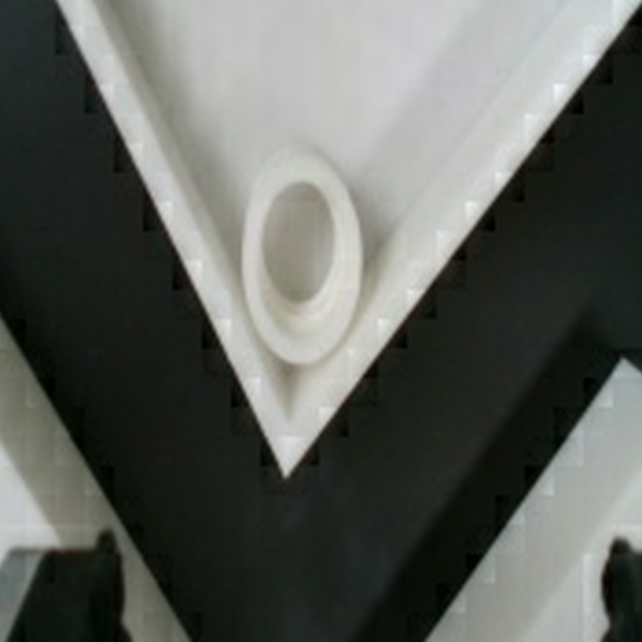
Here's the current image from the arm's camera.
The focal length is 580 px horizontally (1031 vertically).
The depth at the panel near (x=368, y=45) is 17.4 cm.
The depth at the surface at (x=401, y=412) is 19.6 cm.
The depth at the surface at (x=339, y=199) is 15.5 cm.
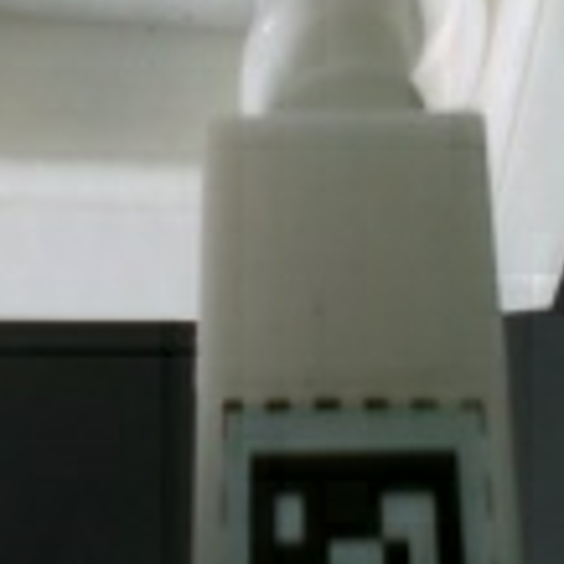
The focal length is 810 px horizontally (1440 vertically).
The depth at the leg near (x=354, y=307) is 7.5 cm.
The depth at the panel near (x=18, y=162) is 16.2 cm.
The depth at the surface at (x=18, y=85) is 16.6 cm.
